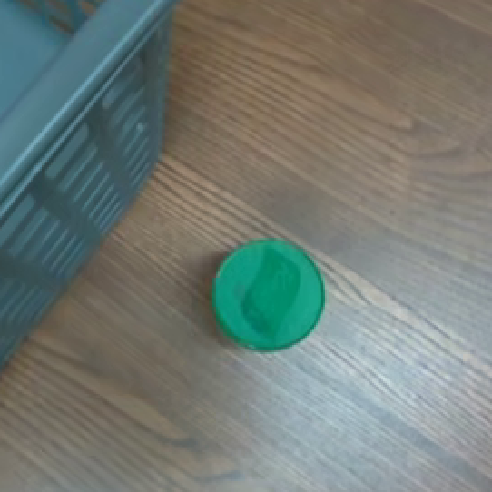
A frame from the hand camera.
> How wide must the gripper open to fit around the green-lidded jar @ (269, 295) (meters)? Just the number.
0.067
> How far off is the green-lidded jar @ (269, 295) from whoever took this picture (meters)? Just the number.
0.347
